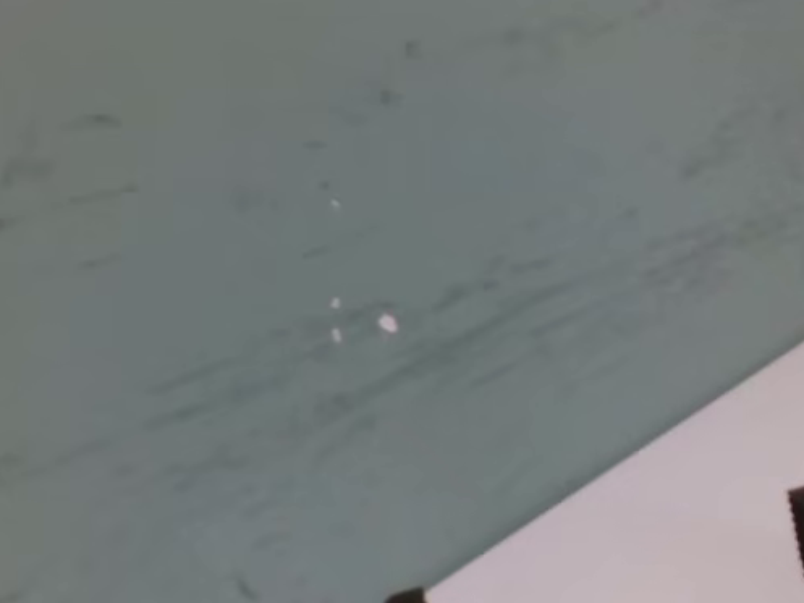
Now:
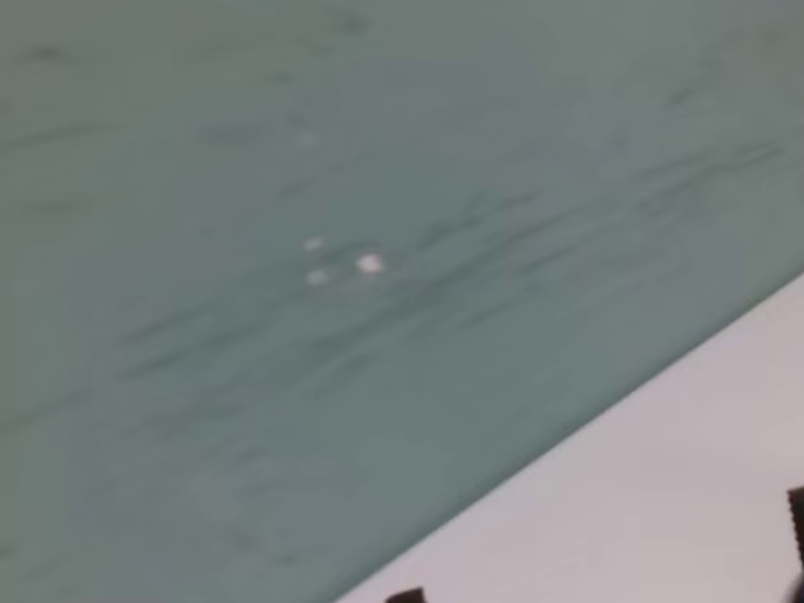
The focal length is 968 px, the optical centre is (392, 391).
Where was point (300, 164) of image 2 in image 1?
[323, 228]
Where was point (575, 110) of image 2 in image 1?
[585, 184]
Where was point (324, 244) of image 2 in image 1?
[343, 305]
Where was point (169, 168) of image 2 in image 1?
[200, 229]
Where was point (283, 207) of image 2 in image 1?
[306, 268]
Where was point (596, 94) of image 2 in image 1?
[606, 170]
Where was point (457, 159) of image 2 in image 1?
[472, 227]
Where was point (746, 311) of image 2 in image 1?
[744, 380]
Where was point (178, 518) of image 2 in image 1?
[191, 565]
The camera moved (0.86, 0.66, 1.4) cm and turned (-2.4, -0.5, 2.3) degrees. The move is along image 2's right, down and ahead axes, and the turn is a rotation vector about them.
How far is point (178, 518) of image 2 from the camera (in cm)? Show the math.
Match in image 1: (191, 565)
Lens distortion: small
Corrected for the turn = (191, 565) rotated by (2.4, 0.5, -2.3) degrees = (207, 531)
Disparity in x = 207 − 178 = 29 px
Pixels from centre = 207 − 392 = -185 px
Depth = (focal length × move right − pixels from centre × move ahead) / disparity = (968 × 0.86 − (-185) × 1.4) / 29 = (832.48 − (-259)) / 29 = 1091.48 / 29 = 37.6 cm
